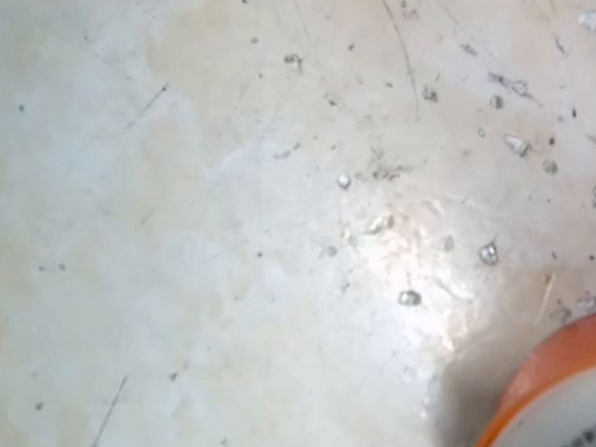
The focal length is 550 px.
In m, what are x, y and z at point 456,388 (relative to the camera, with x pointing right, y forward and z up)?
(0.030, 0.105, -0.030)

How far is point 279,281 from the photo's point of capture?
122 mm

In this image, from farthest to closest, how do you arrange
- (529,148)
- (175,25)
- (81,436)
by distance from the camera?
(81,436) > (175,25) > (529,148)

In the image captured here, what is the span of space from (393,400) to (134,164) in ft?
0.236

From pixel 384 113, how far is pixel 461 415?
57 millimetres

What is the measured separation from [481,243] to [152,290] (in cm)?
7.3

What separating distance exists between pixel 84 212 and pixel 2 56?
0.122 ft

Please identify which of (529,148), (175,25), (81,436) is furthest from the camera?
(81,436)

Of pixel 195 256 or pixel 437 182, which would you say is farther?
pixel 195 256

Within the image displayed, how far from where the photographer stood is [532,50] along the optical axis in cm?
9.1

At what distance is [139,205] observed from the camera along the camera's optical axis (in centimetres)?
13.7

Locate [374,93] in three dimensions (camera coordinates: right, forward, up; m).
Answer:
(0.015, 0.107, 0.024)

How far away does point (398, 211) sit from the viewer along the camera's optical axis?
108 millimetres

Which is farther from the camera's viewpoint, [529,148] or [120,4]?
[120,4]

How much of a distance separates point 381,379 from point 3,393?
0.301 feet

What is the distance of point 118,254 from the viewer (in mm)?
141

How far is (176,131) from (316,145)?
3.2 centimetres

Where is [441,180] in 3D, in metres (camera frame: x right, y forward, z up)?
(0.027, 0.102, 0.008)

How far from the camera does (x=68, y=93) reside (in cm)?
14.3

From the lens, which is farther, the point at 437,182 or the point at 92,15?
the point at 92,15

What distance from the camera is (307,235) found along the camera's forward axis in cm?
11.8

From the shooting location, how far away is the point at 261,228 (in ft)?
0.404

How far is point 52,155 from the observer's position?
0.482 feet
